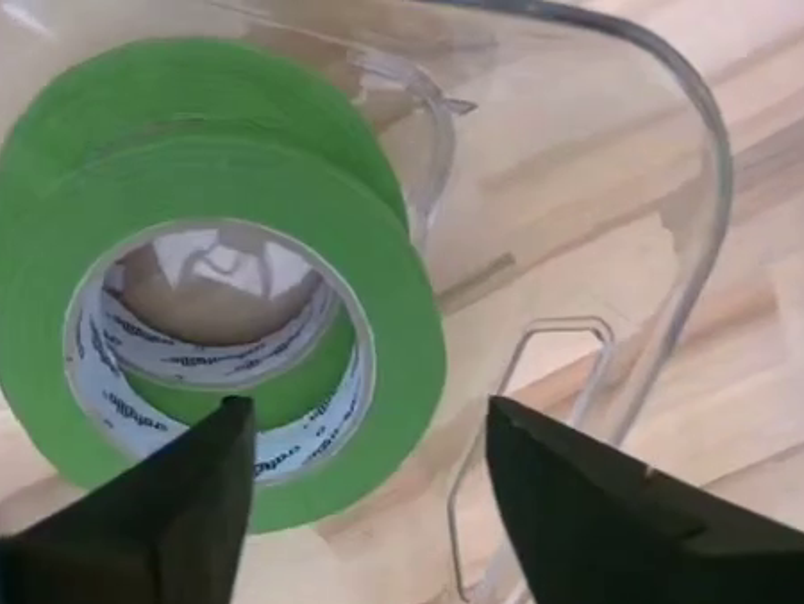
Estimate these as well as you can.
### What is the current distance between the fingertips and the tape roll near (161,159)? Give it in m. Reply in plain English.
Straight-line range from the fingertips to the tape roll near (161,159): 0.076 m.

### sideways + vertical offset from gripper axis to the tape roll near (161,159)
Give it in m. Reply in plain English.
To center the tape roll near (161,159) on the tool axis, the gripper moves 0.047 m left and 0.046 m up.

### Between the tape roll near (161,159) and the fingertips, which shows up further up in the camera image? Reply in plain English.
The tape roll near (161,159) is further up in the camera image.

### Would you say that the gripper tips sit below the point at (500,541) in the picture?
No.

